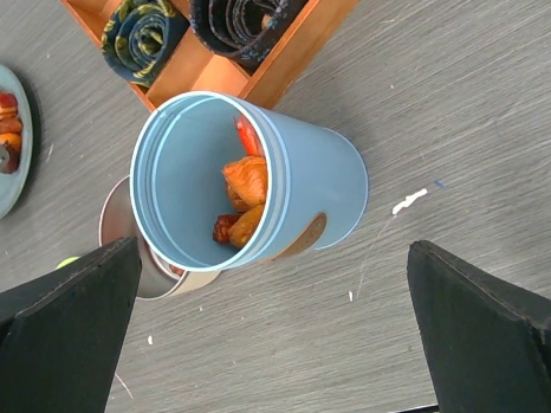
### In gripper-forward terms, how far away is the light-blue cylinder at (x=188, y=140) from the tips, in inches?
5.8 in

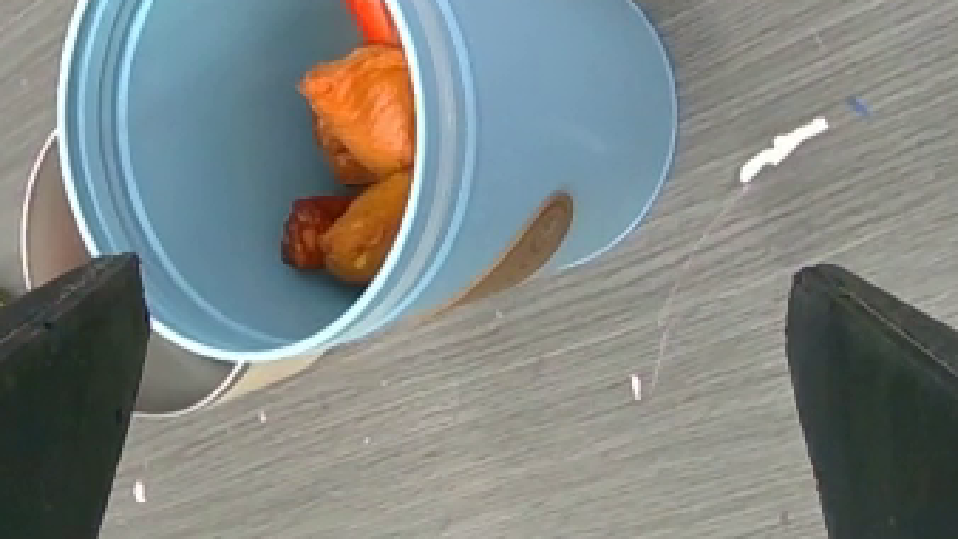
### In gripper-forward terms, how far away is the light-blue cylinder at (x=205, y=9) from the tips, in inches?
5.1 in

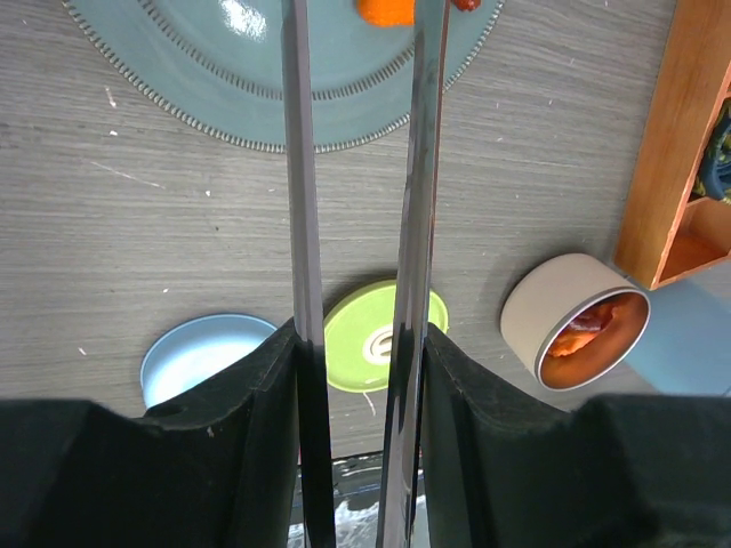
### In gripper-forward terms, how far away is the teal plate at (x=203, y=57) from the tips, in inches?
5.1 in

